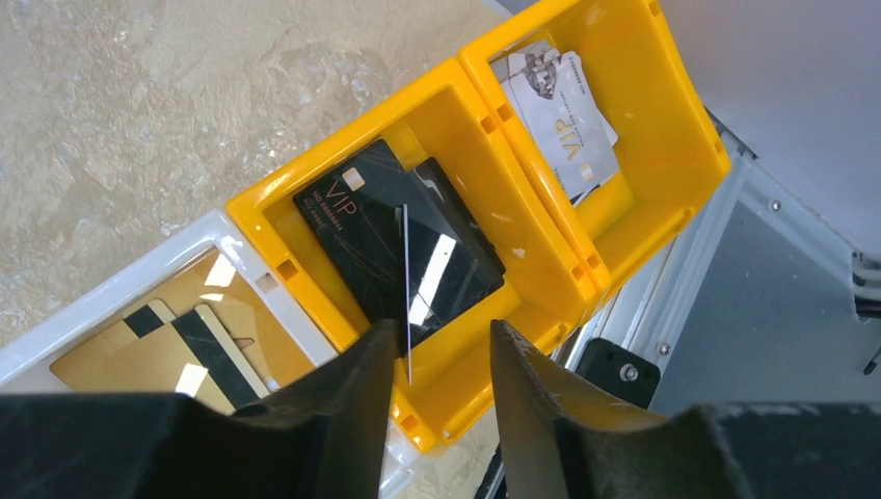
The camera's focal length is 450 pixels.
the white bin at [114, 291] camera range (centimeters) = 16.3
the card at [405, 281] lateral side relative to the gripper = left
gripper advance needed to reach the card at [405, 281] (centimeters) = 8.9
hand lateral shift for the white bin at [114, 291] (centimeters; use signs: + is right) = -12.0
